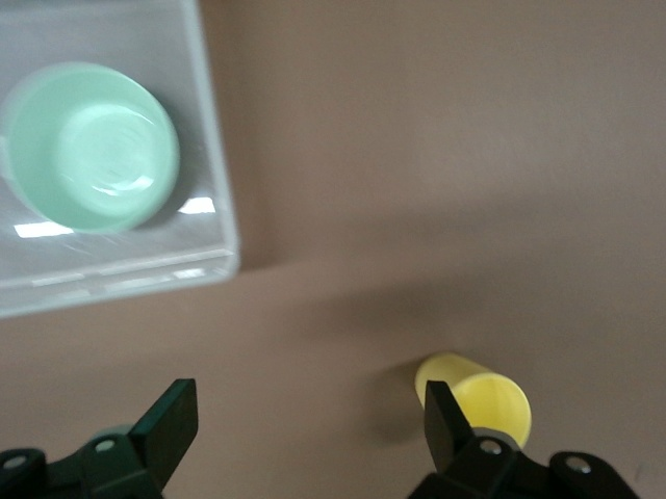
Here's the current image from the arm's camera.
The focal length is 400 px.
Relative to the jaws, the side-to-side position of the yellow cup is 0.136 meters to the right.
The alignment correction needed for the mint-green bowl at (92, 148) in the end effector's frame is 0.194 meters to the left and 0.135 meters up.
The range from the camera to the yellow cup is 0.356 meters.
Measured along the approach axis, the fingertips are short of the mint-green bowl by 0.181 meters.
